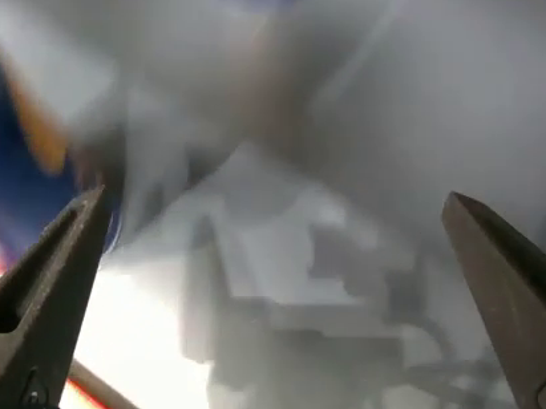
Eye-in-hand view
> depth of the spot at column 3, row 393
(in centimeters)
The spot at column 3, row 393 sits about 6.3 centimeters away.
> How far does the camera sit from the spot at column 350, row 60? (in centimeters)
That's 26.1 centimeters.
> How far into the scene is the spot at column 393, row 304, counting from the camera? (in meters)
0.207 meters.
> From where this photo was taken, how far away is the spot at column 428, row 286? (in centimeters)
That's 21.1 centimeters.
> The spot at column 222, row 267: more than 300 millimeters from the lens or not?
No.
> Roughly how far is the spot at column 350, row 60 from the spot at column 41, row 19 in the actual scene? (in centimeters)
It's about 19.6 centimeters.
